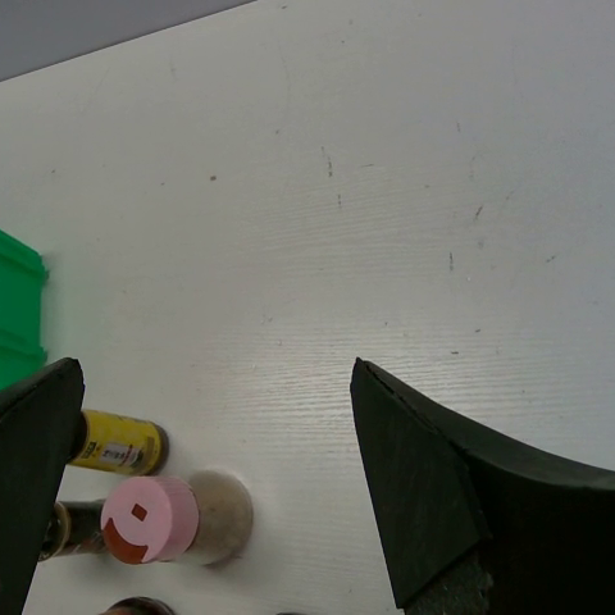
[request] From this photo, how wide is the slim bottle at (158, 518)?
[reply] 46 millimetres
